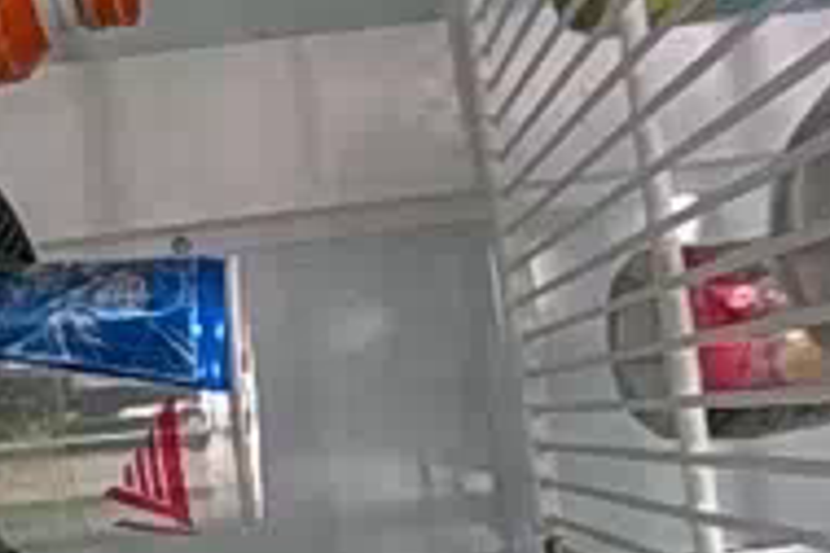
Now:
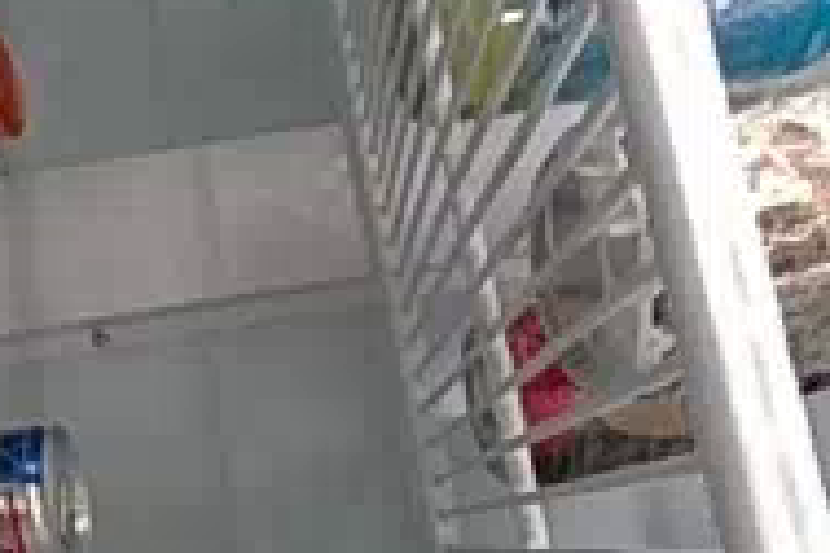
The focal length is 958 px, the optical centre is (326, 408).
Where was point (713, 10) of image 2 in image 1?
out of view
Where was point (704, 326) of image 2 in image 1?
out of view
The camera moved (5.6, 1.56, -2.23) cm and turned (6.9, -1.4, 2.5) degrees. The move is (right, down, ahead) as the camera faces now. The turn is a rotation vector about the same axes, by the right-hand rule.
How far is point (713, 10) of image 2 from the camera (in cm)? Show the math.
Same point in image 1: out of view, so can't triangulate
Depth by eye ≈ 33.7 cm
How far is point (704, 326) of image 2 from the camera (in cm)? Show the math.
Same point in image 1: out of view, so can't triangulate
Depth by eye ≈ 13.9 cm
